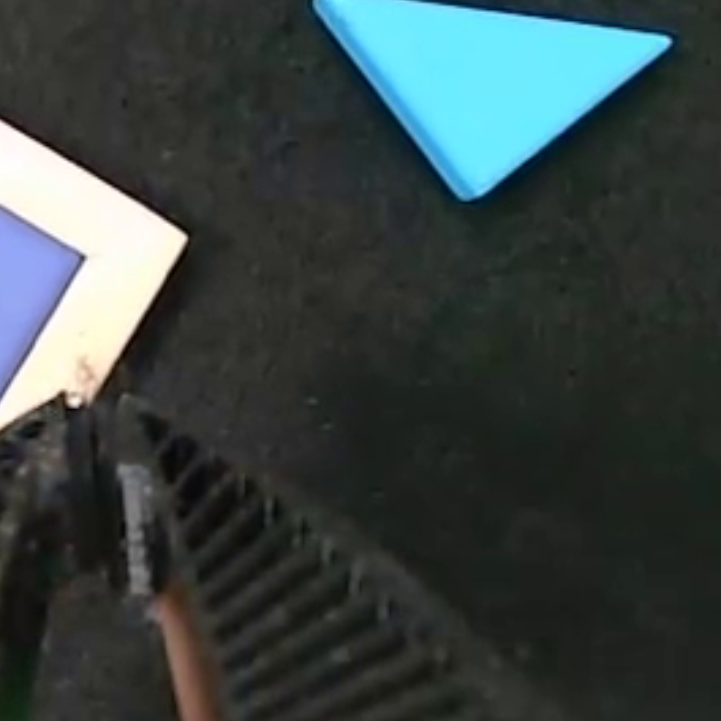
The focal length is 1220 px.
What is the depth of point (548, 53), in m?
0.161
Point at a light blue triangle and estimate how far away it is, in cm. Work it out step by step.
Pixel: (496, 82)
Endpoints: (469, 198), (494, 12)
Size in pixels = sqrt((494 - 469)**2 + (198 - 12)**2) = 188 px
Real size ~ 2.5 cm
Depth = focal length * real size / size in pixels = 1220 * 2.5 / 188 = 16.2 cm
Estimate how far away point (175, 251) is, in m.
0.158
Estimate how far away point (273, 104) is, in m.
0.165
